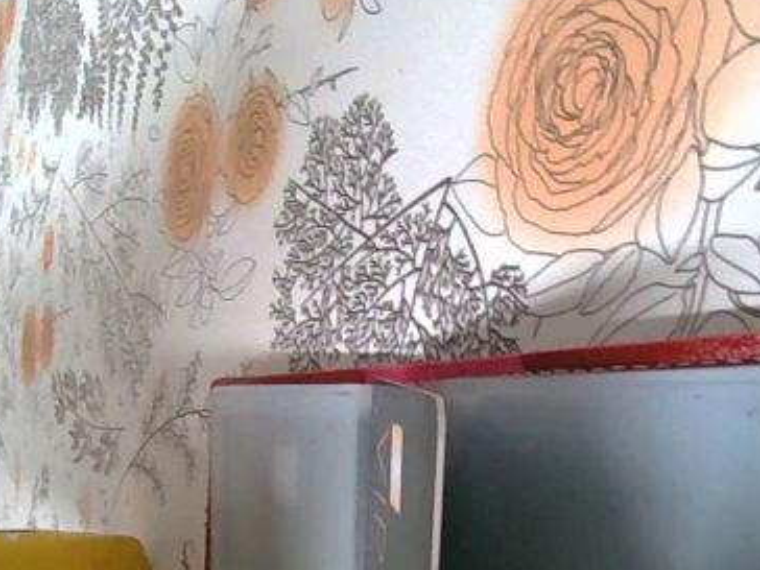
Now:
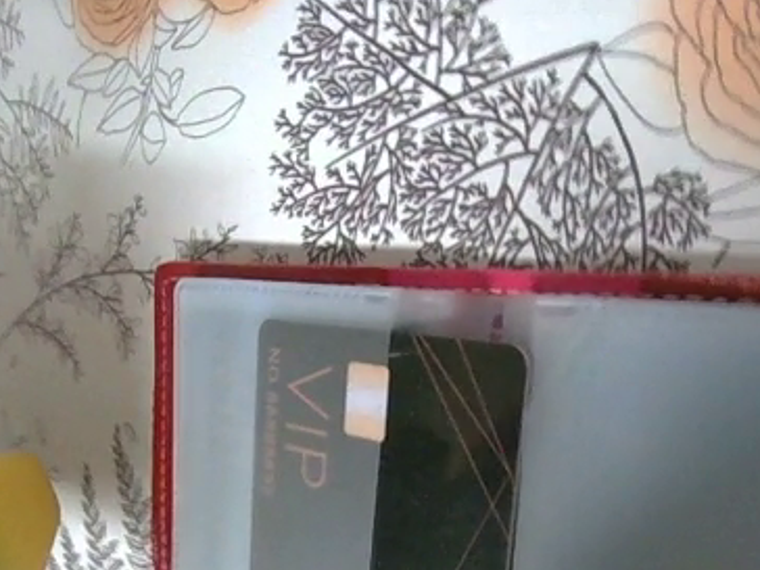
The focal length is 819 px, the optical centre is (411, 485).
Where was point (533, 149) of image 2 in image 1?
[418, 266]
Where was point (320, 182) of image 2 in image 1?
[298, 319]
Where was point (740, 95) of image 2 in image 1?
[537, 196]
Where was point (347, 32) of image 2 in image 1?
[310, 202]
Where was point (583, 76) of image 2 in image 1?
[444, 203]
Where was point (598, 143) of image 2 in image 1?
[455, 253]
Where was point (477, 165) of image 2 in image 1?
[386, 287]
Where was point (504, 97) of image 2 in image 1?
[399, 230]
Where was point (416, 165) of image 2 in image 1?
[351, 294]
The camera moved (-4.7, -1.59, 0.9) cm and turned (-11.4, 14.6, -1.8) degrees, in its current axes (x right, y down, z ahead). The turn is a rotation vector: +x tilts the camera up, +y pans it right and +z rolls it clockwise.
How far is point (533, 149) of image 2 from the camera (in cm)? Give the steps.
Match in image 1: (418, 266)
Lens distortion: small
Corrected for the turn = (418, 266) rotated by (11.4, -14.6, 1.8) degrees = (207, 65)
Disparity in x = 207 - 533 = -326 px
Pixels from centre = 207 - 411 = -204 px
Depth = (focal length * move right - pixels from centre * move ahead) / disparity = (819 * (-4.7) - (-204) * 0.9) / (-326) = (-3849.3 - (-183.6)) / (-326) = -3665.7 / (-326) = 11.2 cm
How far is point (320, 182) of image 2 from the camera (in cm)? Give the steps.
Match in image 1: (298, 319)
Lens distortion: small
Corrected for the turn = (298, 319) rotated by (11.4, -14.6, 1.8) degrees = (65, 111)
Disparity in x = 65 - 320 = -255 px
Pixels from centre = 65 - 411 = -346 px
Depth = (focal length * move right - pixels from centre * move ahead) / disparity = (819 * (-4.7) - (-346) * 0.9) / (-255) = (-3849.3 - (-311.4)) / (-255) = -3537.9 / (-255) = 13.9 cm
